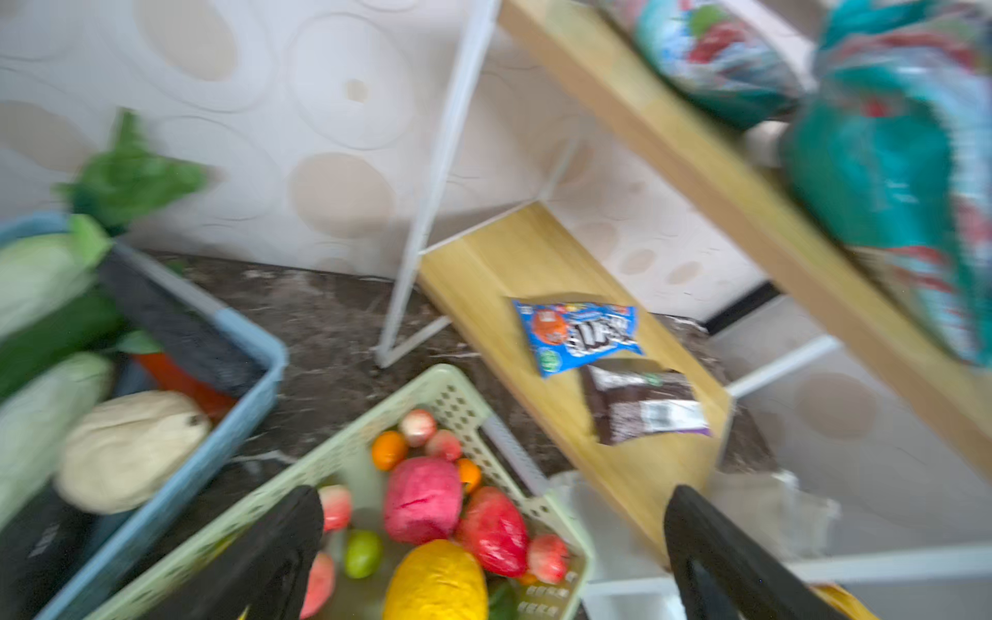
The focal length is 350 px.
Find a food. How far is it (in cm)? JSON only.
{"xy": [421, 507], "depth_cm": 27.4}
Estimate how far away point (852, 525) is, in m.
0.560
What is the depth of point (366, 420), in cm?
27.8
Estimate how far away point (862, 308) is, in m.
0.127
